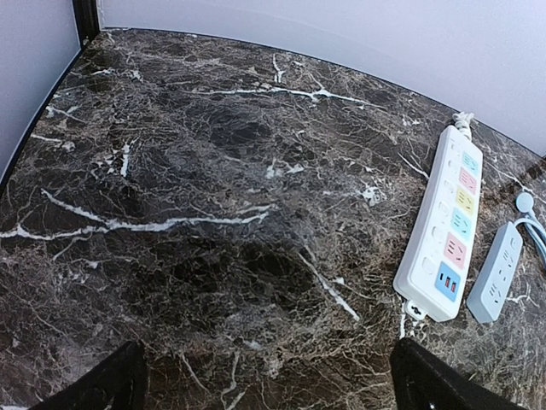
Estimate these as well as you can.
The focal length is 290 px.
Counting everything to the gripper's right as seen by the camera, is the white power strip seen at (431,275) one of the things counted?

Yes

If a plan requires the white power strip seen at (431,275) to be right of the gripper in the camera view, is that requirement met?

Yes

